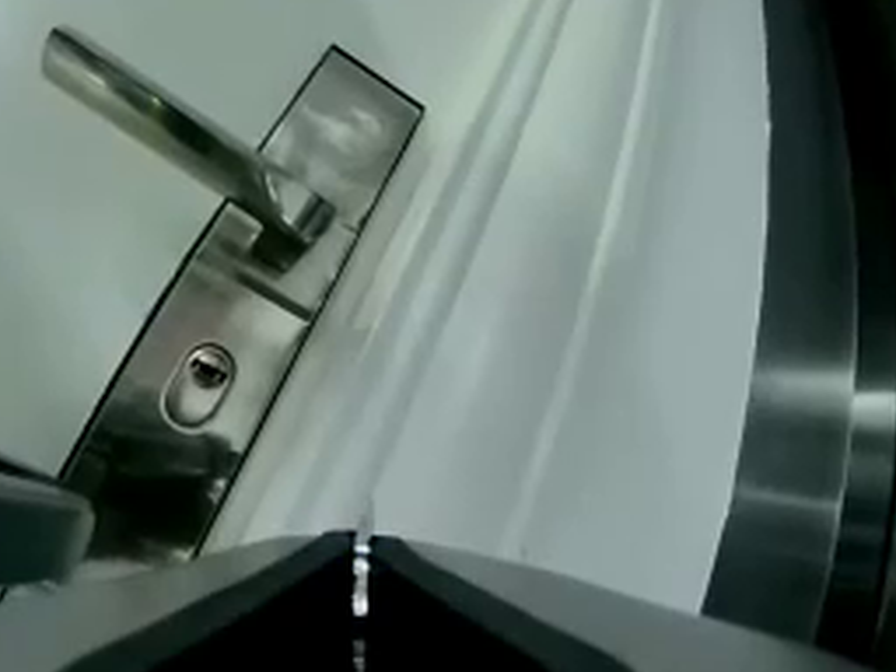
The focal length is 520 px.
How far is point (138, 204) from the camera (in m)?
0.239
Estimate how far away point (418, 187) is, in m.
0.301
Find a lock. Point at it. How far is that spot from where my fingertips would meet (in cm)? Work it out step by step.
Where the fingertips would meet: at (354, 526), depth ≈ 10.7 cm
Lock: at (201, 379), depth ≈ 22.2 cm
Forward = object depth - fingertip depth = 22.2 - 10.7 = 11.5 cm
Right of the fingertips ≈ -7.5 cm
Down from the fingertips ≈ -0.9 cm
Straight-line distance = sqrt(forward^2 + right^2 + down^2) = sqrt(11.5^2 + (-7.5)^2 + (-0.9)^2) = 13.8 cm
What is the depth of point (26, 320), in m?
0.206
